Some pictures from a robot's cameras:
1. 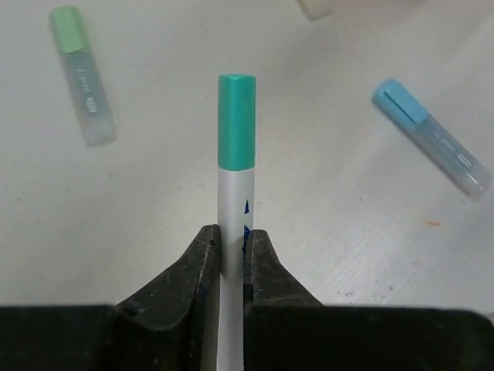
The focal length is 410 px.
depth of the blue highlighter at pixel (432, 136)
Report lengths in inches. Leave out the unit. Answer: 13.1
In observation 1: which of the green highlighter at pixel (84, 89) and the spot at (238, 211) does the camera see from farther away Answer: green highlighter at pixel (84, 89)
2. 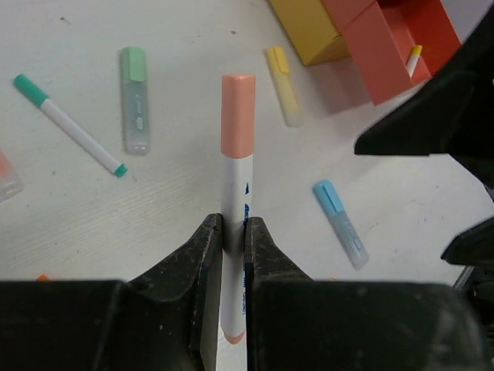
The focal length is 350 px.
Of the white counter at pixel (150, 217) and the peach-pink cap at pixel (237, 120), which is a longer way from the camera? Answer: white counter
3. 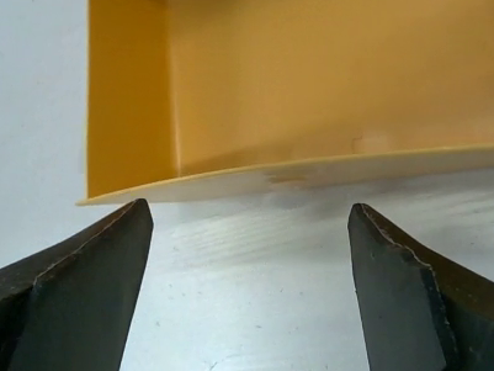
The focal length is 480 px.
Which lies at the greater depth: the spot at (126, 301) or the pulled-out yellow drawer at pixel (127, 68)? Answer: pulled-out yellow drawer at pixel (127, 68)
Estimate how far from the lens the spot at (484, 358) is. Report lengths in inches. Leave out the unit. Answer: 2.4
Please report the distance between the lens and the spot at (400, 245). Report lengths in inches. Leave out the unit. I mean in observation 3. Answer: 4.2
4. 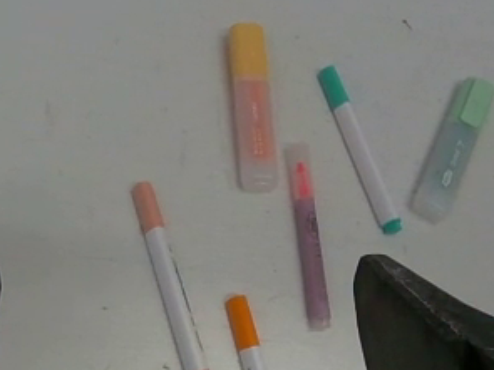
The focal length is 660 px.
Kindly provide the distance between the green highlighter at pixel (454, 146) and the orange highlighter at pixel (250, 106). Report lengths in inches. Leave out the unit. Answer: 5.6
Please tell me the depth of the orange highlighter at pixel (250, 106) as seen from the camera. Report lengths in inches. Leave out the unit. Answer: 16.8
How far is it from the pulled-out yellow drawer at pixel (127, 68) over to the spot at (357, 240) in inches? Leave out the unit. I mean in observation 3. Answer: 6.3
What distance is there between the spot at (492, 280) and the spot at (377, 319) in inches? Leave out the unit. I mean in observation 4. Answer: 12.9
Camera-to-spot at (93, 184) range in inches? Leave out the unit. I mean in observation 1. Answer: 12.4
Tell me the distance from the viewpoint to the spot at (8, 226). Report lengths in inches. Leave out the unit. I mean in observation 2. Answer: 10.7
